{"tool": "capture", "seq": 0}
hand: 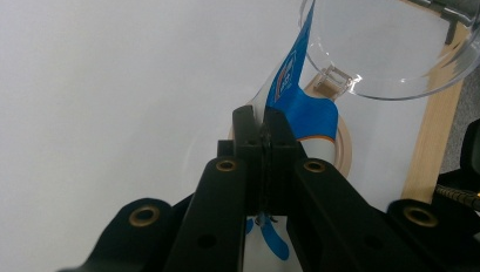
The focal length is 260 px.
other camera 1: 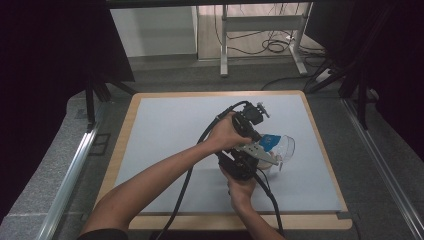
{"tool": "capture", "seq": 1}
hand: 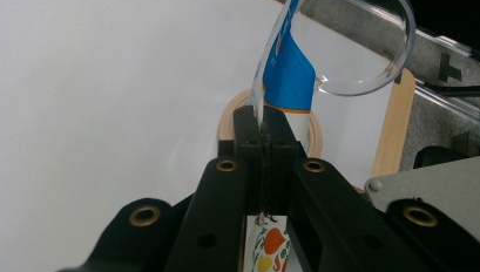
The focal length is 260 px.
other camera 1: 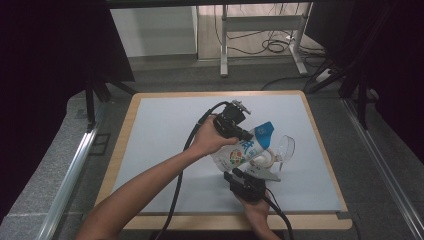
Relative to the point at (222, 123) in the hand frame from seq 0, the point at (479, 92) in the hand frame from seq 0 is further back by 0.723 metres.
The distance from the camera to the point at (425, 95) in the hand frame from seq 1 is 1.199 metres.
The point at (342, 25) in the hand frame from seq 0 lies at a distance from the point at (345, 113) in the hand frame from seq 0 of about 0.103 metres.
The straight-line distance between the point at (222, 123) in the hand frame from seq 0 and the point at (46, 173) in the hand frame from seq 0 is 0.172 metres.
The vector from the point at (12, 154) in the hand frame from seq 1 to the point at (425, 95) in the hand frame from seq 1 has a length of 1.471 metres.
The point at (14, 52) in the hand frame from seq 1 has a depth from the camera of 0.270 metres.
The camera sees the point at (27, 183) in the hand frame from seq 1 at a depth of 0.230 metres.
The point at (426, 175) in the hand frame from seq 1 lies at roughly 0.133 metres from the camera.
